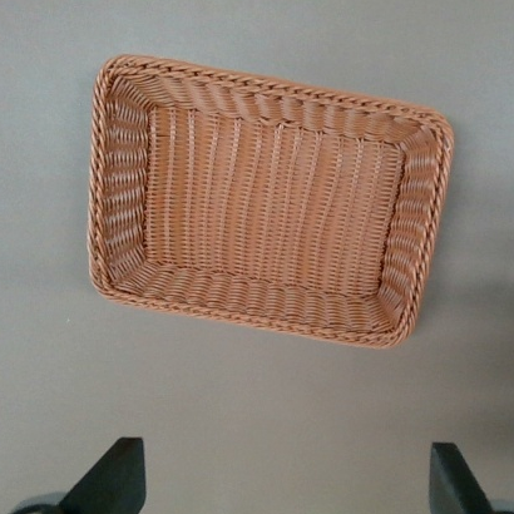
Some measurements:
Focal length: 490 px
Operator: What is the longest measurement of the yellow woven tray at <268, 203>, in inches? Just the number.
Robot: 13.5
